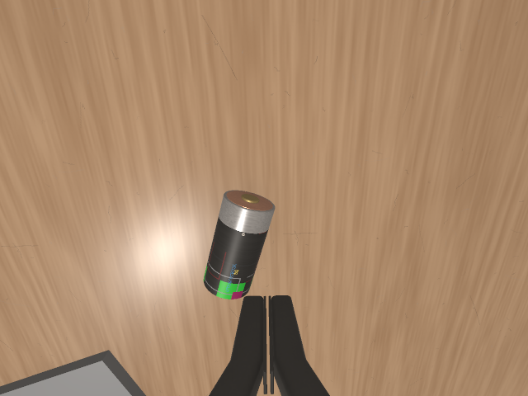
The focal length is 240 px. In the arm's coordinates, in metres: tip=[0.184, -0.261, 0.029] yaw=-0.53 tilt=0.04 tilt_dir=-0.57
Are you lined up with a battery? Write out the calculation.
Battery: at (238, 243)
Going straight down, the gripper lands at: (263, 255)
Offset right in the picture ≈ -0.012 m
Offset up in the picture ≈ 0.023 m
Picture right, in the arm's axes = (cos(yaw), sin(yaw)) = (cos(-0.53), sin(-0.53)) = (0.863, -0.506)
Picture up, in the arm's axes = (-sin(yaw), cos(yaw)) = (0.506, 0.863)
Move = offset right × picture right + offset up × picture up = -0.012 × (0.863, -0.506) + 0.023 × (0.506, 0.863) = (0.001, 0.026) m
New position = tip + move = (0.184, -0.261) + (0.001, 0.026) = (0.185, -0.235) m
Length of the move = √(0.001² + 0.026²) = 0.026 m
Lined up (within 0.02 m)? 0.026 ≥ 0.02, so no
